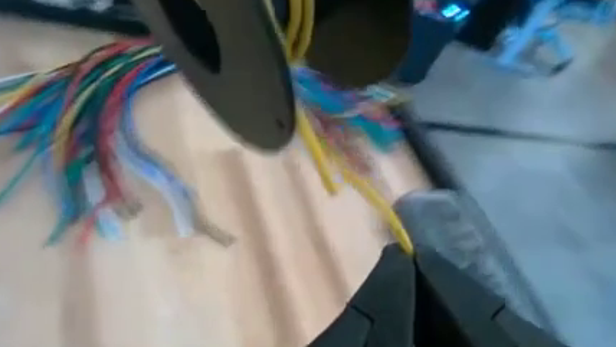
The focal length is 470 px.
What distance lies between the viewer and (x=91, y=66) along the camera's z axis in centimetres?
36.2

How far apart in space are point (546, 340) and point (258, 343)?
243mm

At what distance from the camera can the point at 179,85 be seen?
0.414m

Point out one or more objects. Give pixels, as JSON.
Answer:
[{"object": "yellow cord", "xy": [400, 233]}]

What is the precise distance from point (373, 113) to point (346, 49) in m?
0.374

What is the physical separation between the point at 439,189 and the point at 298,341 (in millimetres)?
221

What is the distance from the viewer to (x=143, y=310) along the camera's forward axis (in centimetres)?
27.0

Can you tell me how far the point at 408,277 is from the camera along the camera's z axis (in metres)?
0.080

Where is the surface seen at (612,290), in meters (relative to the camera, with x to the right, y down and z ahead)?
(1.322, 0.507, 1.857)

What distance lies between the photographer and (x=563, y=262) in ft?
6.101

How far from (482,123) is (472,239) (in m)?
2.242

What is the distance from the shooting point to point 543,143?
257.0 cm

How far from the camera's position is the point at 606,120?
328.0 centimetres

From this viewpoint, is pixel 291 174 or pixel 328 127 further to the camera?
pixel 328 127

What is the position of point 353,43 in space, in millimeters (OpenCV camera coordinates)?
(11, -30, 108)

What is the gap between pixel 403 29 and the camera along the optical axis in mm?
93

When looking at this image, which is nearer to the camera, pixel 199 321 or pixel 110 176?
pixel 199 321

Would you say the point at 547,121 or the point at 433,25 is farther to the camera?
the point at 547,121
